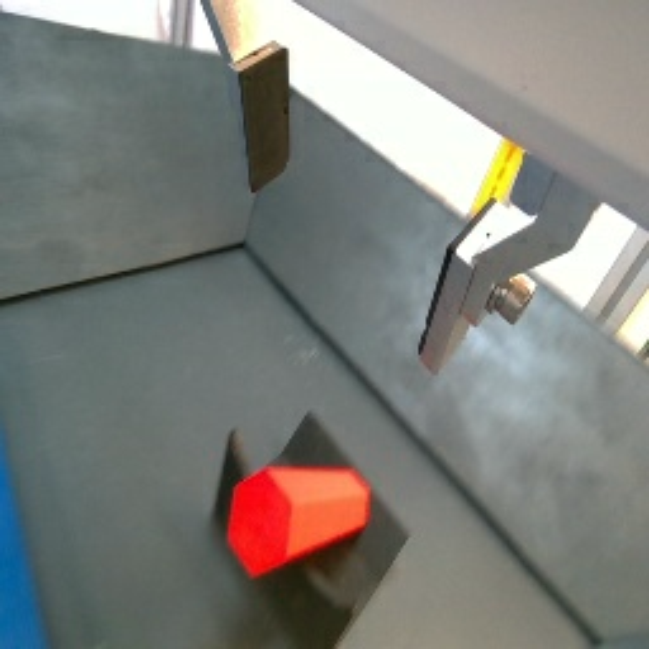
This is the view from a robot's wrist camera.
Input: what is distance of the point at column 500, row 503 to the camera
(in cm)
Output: ~40.9 cm.
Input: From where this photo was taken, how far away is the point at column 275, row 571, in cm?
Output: ~27.8 cm.
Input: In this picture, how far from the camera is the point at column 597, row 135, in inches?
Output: ~2.4 in.
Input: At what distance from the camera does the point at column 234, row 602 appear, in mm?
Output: ~284 mm.
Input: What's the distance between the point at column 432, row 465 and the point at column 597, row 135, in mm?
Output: ~410 mm.
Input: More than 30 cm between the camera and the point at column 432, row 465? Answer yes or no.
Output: Yes.
